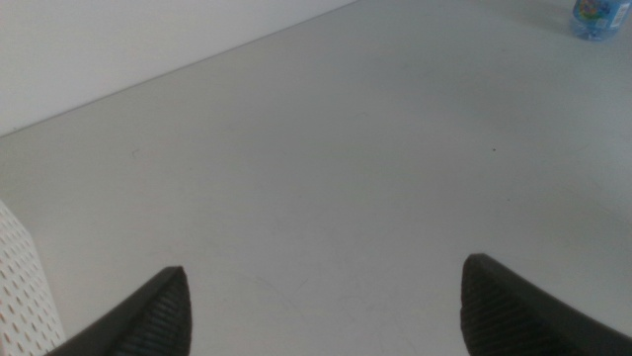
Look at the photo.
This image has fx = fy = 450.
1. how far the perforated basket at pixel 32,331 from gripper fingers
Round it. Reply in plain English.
From the end effector fingertips to the perforated basket at pixel 32,331 it is 33 cm.
